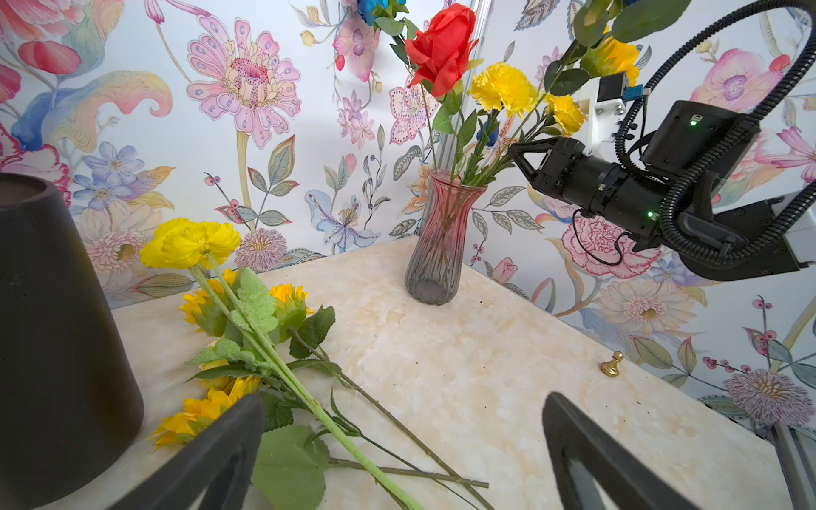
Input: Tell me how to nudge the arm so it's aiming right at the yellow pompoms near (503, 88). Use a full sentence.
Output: The lateral and vertical move bringing the gripper in line with the yellow pompoms near (503, 88) is 109 millimeters to the right and 93 millimeters up.
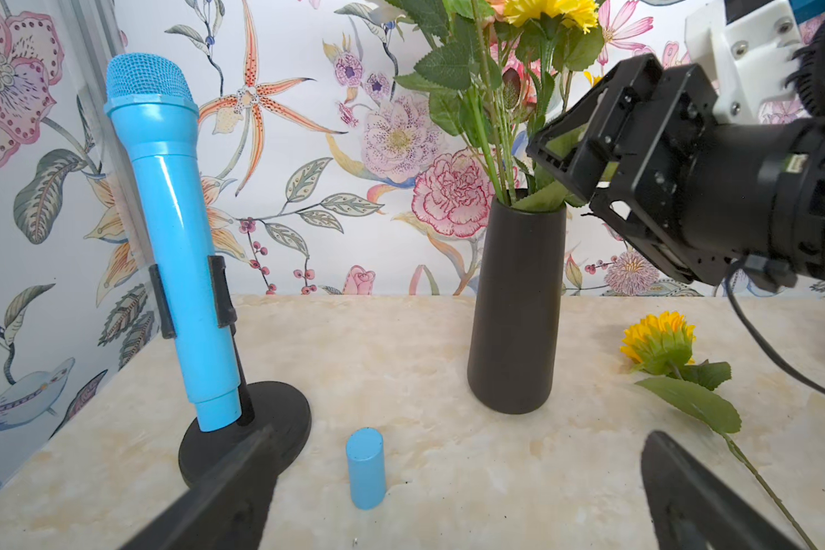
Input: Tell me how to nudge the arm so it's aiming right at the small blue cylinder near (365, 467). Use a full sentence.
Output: The lateral and vertical move bringing the gripper in line with the small blue cylinder near (365, 467) is 75 millimeters to the left and 191 millimeters down.
